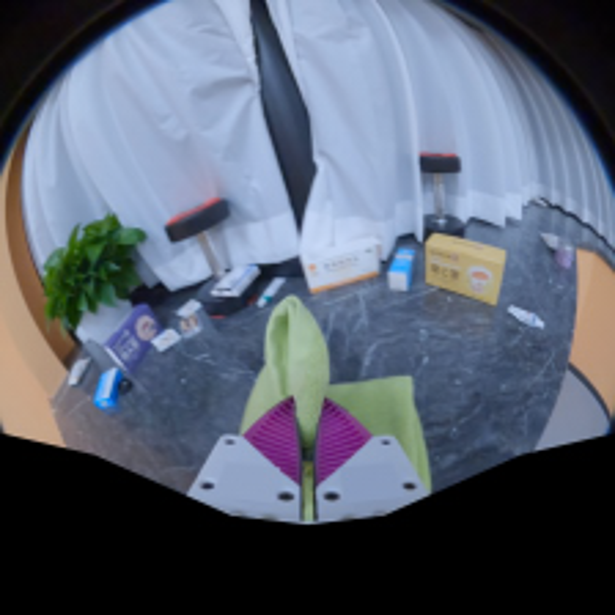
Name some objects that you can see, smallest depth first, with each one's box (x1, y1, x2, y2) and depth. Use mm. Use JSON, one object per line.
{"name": "yellow box", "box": [426, 233, 505, 305], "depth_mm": 397}
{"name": "blue white box", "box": [387, 247, 415, 291], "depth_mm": 470}
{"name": "purple box", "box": [104, 305, 162, 371], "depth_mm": 483}
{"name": "white orange box", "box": [302, 239, 382, 294], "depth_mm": 530}
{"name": "blue white box", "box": [211, 264, 261, 297], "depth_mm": 534}
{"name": "white tube", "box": [258, 277, 286, 308], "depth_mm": 622}

